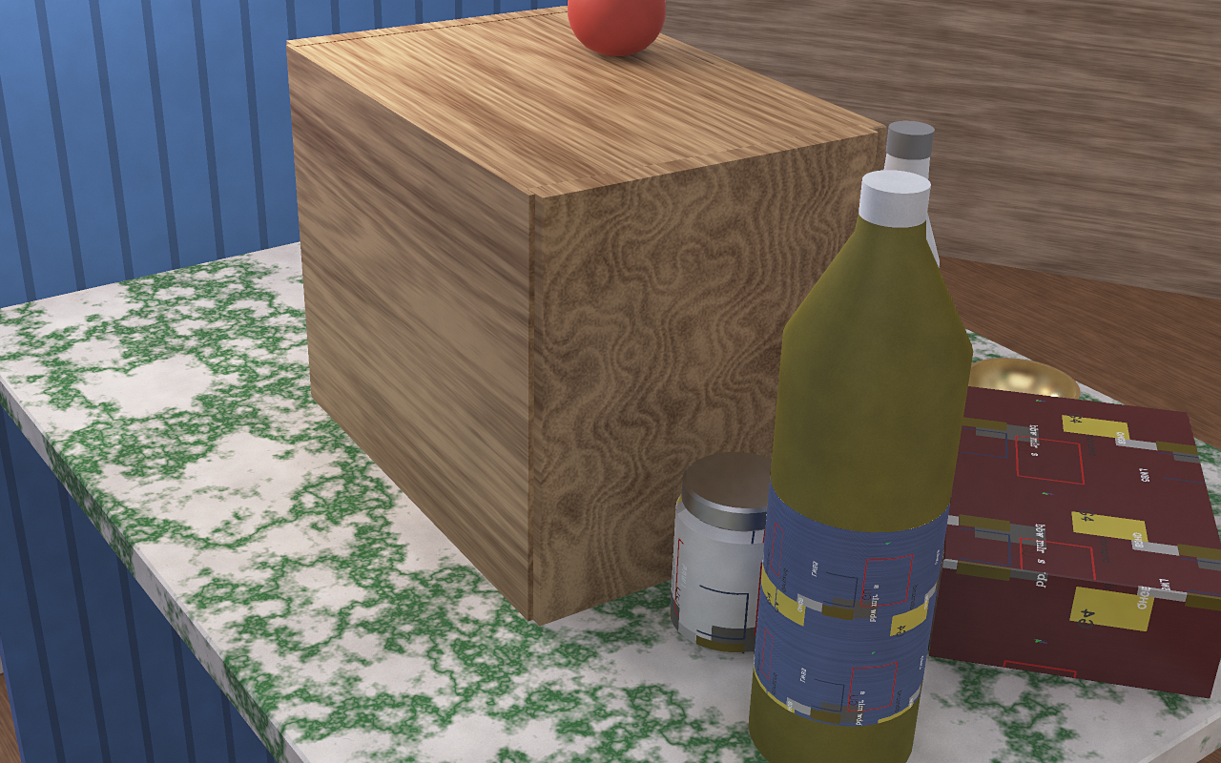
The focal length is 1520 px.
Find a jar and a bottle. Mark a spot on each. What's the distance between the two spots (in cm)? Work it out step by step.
Jar: pixel (720, 550), depth ~ 83.3 cm
Bottle: pixel (859, 491), depth ~ 69.4 cm
Gap across the image ~ 6.9 cm
Depth gap = 83.3 - 69.4 = 13.9 cm
Straight-line distance = sqrt(gap across the image**2 + depth gap**2) = sqrt(6.9**2 + 13.9**2) = 15.5 cm
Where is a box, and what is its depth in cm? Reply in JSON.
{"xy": [1080, 545], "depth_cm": 85.9}
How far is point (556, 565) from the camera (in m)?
0.876
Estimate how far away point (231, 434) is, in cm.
107.9
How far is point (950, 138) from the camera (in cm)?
328.2
